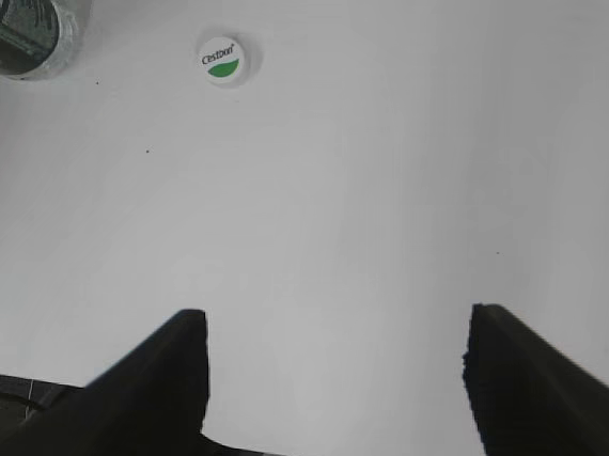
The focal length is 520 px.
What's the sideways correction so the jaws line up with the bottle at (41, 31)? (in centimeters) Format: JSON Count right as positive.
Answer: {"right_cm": -17.0}
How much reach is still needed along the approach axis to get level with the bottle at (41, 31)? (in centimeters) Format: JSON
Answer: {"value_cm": 23.6}
